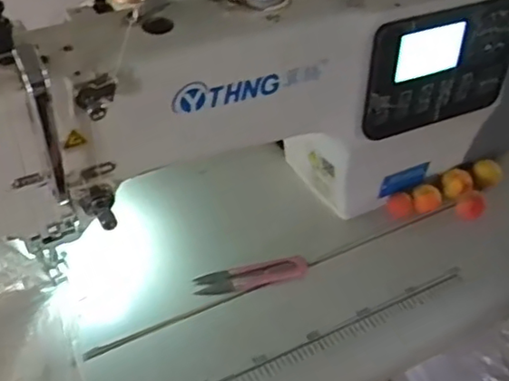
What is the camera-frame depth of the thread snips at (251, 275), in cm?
55.6
